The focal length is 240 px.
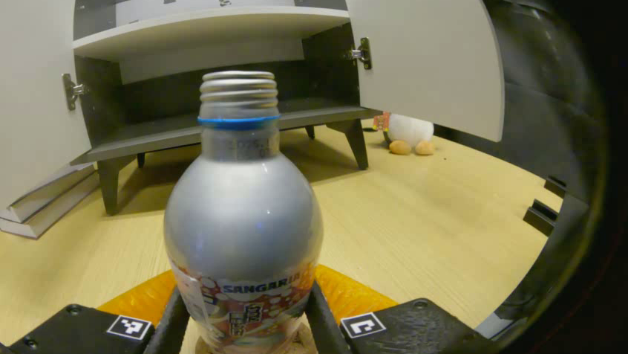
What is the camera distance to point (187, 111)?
44.4 cm

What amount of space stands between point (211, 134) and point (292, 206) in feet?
0.131

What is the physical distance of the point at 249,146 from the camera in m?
0.078

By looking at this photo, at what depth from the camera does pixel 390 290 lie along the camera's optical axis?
0.189 meters

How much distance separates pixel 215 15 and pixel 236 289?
333 mm

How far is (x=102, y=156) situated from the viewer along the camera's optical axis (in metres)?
0.214

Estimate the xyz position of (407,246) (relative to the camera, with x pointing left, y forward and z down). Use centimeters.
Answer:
(-10.7, 24.0, 8.6)

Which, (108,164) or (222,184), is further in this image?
(108,164)

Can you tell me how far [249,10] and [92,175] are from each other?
1.498 ft

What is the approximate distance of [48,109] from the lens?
0.387ft

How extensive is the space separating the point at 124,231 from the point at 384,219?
346mm

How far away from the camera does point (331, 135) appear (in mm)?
573

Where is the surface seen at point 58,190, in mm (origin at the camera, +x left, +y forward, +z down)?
(449, 239, 41)

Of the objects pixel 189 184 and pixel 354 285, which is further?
pixel 354 285

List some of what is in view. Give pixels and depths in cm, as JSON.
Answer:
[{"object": "bottle", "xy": [244, 224], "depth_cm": 7.0}, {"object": "wooden floor", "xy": [427, 215], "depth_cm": 28.6}, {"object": "cabinet", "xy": [211, 30], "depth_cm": 28.2}]

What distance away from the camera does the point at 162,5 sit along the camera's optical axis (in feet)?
1.092

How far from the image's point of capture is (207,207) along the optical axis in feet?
0.231

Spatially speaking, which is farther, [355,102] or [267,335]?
[355,102]
